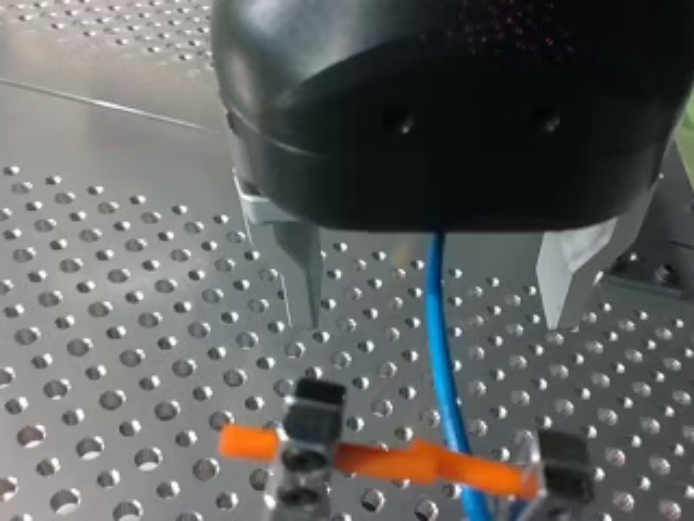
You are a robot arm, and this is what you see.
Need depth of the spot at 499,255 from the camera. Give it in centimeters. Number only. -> 34.7
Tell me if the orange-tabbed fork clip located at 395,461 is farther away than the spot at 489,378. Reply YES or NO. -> NO
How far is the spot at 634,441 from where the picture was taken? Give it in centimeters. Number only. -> 27.8
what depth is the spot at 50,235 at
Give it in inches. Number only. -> 11.8
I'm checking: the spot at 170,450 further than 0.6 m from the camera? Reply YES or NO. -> NO
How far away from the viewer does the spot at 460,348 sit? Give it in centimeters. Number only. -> 29.5
